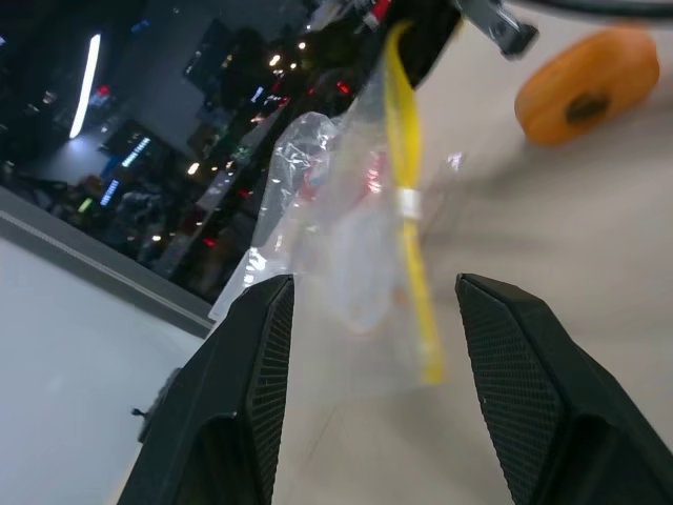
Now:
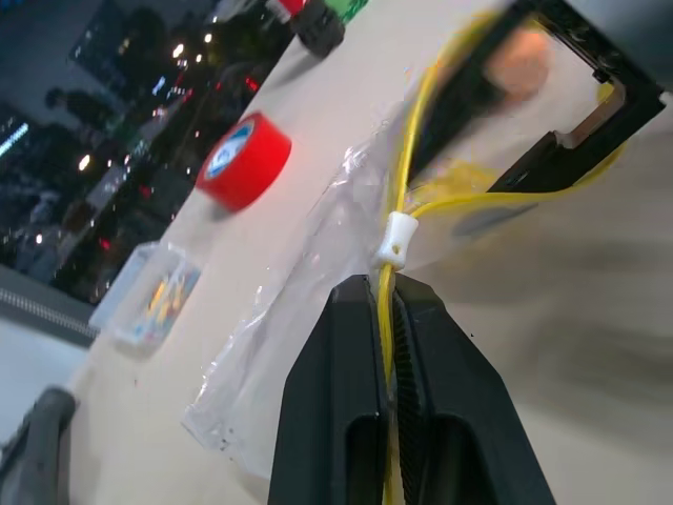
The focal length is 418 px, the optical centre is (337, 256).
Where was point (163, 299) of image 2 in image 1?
hidden
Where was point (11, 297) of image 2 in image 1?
[143, 290]
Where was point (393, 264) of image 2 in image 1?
moved
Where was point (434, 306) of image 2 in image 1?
on the gripper
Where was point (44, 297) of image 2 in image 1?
[168, 291]
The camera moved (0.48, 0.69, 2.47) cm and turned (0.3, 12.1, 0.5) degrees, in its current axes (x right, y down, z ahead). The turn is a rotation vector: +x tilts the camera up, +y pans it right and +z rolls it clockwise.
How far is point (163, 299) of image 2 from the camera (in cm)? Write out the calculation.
Same point in image 1: hidden, so can't triangulate
Estimated depth ≈ 41.1 cm
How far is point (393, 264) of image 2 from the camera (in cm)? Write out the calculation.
Same point in image 1: it moved, so can't triangulate
Estimated depth ≈ 9.1 cm
